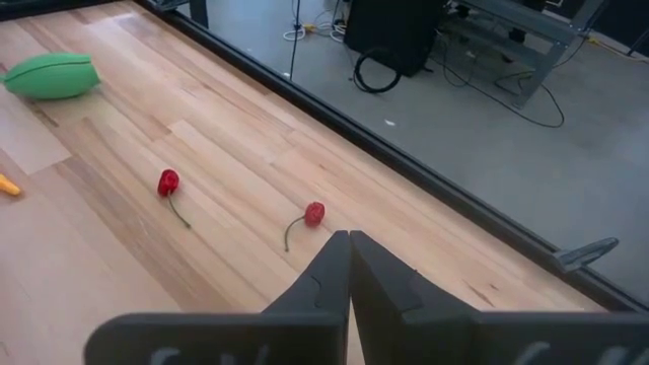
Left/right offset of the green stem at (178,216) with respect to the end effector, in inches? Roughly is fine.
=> 6 to the left
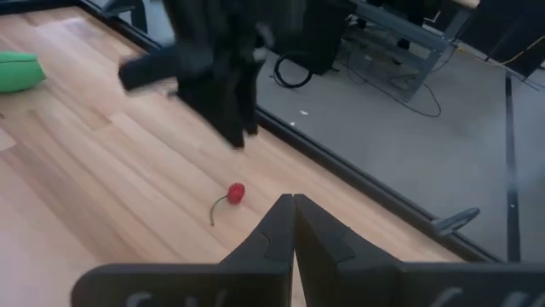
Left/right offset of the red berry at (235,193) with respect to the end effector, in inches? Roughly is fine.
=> 2 to the left
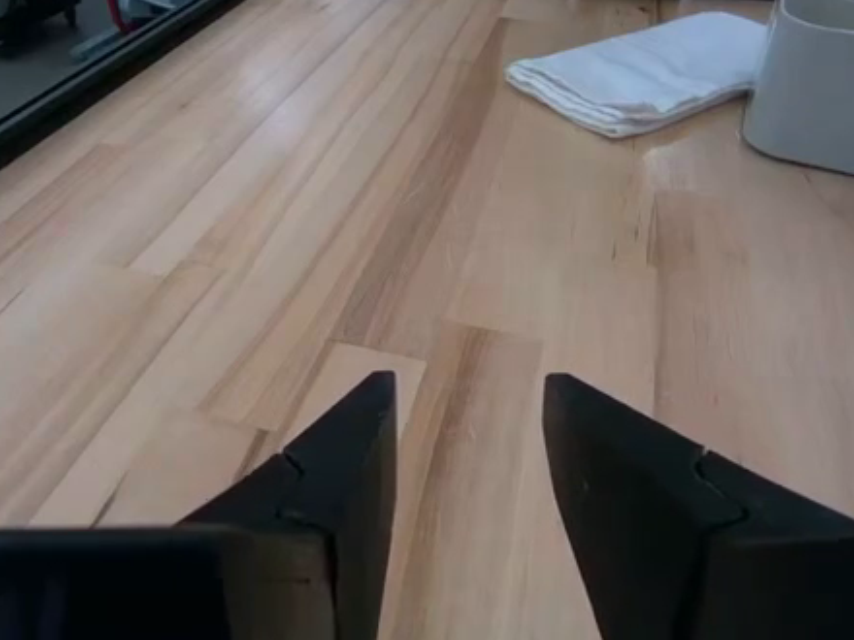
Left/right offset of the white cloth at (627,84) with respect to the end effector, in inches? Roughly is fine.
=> 6 to the right
